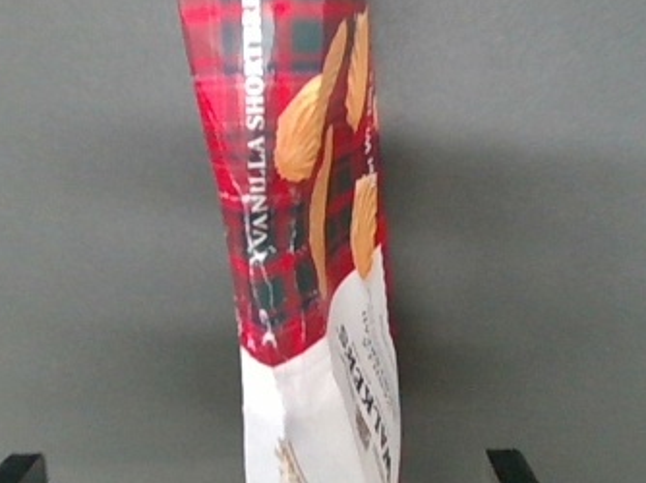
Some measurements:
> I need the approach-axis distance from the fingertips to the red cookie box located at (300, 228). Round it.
3 cm
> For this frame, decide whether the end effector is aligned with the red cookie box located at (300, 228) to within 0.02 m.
no
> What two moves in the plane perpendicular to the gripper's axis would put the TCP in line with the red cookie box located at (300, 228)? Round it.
1 cm right, 4 cm up
